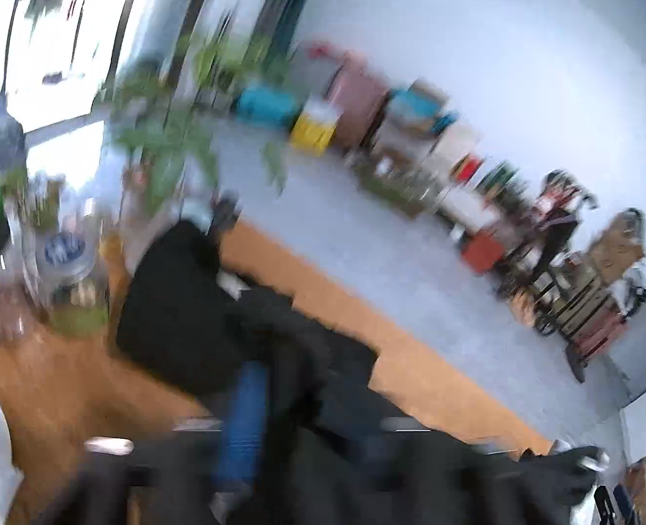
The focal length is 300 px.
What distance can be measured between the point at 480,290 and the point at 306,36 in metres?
2.57

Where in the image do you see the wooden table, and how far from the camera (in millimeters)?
(59,394), 219 millimeters

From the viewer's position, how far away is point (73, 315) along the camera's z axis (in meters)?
0.25

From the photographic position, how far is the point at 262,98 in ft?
6.94

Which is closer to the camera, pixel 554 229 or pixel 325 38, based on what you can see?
pixel 554 229

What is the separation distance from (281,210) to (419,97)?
1.35m

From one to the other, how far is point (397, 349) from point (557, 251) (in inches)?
68.94

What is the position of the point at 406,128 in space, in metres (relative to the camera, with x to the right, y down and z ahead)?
(0.578, -0.917, 1.878)

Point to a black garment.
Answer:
(187, 307)

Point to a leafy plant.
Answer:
(167, 139)

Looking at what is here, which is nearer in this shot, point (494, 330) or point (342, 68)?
point (494, 330)

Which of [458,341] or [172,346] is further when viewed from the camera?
[458,341]

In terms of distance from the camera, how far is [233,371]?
0.31m

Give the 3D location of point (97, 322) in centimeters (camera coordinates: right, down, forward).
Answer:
(-26.7, 6.6, 28.3)

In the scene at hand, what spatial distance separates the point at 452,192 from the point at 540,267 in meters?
0.84

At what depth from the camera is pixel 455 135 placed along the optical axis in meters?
1.90

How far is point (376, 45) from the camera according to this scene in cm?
204.0

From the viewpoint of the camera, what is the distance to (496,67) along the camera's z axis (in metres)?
1.71

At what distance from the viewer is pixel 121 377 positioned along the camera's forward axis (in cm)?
27.5

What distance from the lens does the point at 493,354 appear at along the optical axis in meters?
1.39
